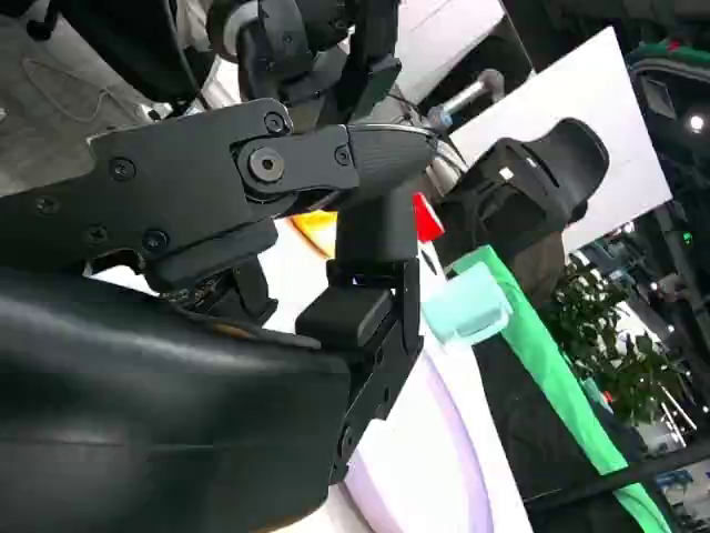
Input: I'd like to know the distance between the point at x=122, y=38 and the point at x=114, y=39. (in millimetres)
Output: 13 millimetres
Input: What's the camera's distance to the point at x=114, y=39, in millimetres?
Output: 725 millimetres
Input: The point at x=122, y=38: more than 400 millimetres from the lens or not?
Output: Yes
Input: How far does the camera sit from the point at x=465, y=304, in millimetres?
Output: 523 millimetres
